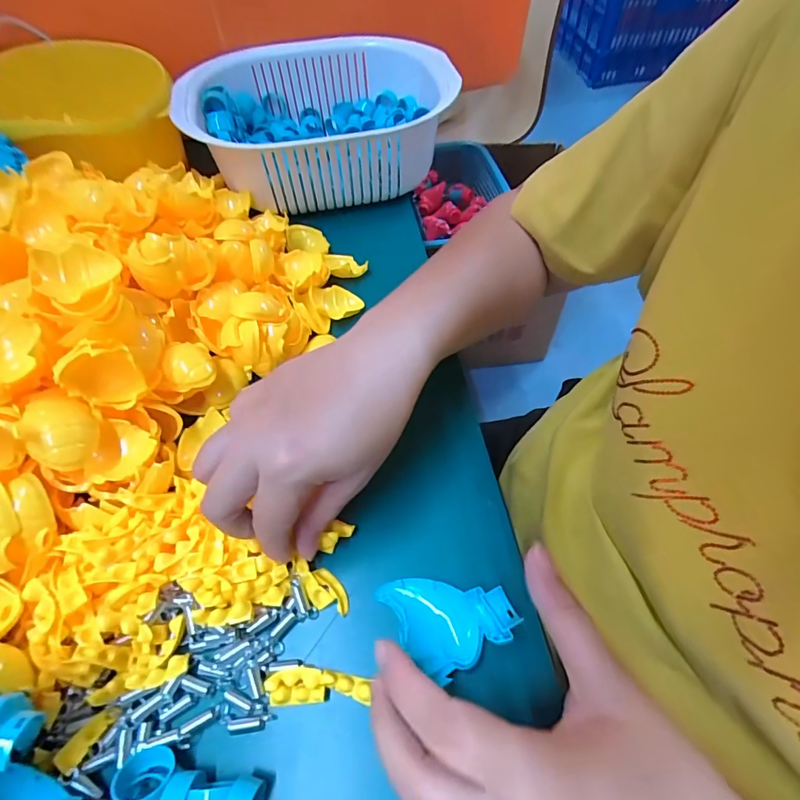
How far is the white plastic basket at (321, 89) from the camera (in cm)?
46.2
